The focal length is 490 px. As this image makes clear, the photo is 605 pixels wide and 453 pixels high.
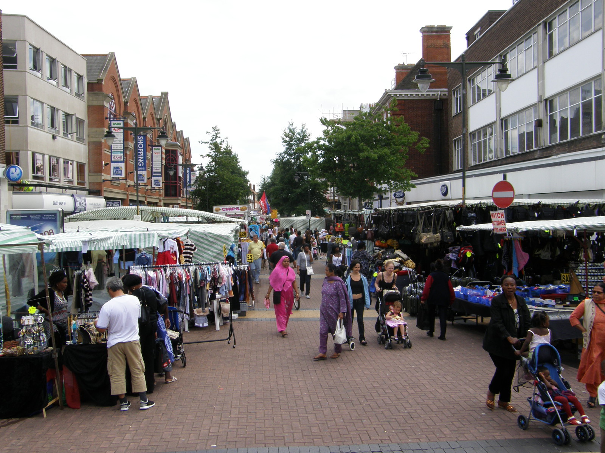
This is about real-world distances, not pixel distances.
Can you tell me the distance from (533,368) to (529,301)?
3.96m

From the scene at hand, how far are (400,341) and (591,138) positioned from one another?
552 inches

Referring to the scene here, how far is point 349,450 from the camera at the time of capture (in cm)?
518

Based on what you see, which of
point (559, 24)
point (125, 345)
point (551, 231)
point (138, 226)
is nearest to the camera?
point (125, 345)

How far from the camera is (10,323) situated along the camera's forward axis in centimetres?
729

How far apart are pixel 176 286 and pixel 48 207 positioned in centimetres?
1894

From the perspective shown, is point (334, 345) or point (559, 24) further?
point (559, 24)

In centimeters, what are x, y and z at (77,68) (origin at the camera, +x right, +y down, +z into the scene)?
(-1425, -1006, 3103)

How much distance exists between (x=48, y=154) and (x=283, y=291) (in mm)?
22216

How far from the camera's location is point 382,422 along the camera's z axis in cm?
589

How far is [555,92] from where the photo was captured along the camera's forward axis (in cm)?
2123

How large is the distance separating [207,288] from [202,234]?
3.60m

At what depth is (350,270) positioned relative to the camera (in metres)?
10.7

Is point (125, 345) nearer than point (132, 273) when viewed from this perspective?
Yes

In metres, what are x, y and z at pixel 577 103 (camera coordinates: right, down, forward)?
(11.15, -4.98, 19.81)

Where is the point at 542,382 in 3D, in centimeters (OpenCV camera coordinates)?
(265, 172, 539)

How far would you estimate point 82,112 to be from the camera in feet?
105

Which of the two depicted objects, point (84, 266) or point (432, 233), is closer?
point (84, 266)

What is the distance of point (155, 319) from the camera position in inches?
279

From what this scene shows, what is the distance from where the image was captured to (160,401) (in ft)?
22.1

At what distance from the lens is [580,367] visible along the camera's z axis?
6.35 m

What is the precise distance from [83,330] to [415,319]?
8.28 m

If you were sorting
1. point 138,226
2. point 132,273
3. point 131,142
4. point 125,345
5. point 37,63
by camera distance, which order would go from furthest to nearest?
point 131,142
point 37,63
point 138,226
point 132,273
point 125,345
